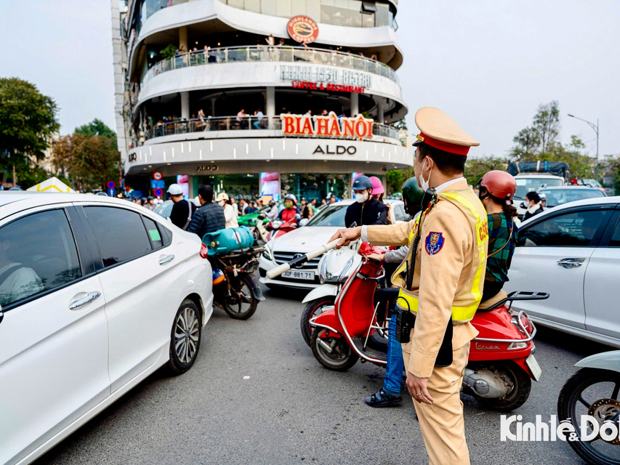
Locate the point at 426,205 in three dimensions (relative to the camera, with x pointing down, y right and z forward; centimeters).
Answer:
(-13, 56, 190)

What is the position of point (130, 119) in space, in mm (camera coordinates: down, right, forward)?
(-11628, -18454, 41544)

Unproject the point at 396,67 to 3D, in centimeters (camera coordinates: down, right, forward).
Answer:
(-1413, 743, 3429)

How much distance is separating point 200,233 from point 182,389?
8.55ft

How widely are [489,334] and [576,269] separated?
66.6 inches

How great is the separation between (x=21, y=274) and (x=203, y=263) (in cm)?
210

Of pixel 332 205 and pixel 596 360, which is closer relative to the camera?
pixel 596 360

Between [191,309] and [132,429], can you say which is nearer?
[132,429]

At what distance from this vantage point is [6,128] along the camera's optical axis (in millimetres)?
36558

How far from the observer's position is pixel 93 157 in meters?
46.5

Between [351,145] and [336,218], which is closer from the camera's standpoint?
[336,218]

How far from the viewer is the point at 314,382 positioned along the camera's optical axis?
3.64 m

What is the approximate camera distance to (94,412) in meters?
2.52

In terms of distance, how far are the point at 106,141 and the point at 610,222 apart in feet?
184

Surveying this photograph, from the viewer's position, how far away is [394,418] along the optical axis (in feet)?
9.91

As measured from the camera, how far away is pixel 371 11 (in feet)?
96.6

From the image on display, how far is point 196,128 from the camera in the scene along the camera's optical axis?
24549mm

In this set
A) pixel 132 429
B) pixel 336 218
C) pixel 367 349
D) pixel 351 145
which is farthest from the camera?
pixel 351 145

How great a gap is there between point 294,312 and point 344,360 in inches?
83.5

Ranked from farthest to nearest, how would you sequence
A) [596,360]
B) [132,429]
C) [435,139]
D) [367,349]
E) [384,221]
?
[384,221] > [367,349] > [132,429] > [596,360] > [435,139]

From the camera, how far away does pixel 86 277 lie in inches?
102

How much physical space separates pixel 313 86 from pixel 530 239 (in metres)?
22.7

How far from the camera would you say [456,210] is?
166 cm
